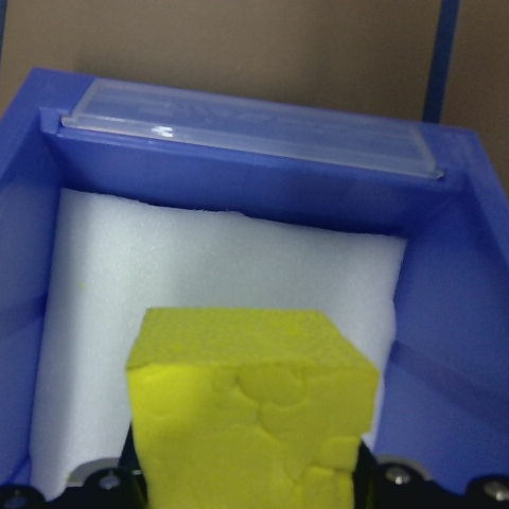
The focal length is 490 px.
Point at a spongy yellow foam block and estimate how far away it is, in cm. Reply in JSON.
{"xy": [252, 400], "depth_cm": 11.0}
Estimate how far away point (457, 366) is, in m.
0.194
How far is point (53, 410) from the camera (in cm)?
24.6
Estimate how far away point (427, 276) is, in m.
0.222
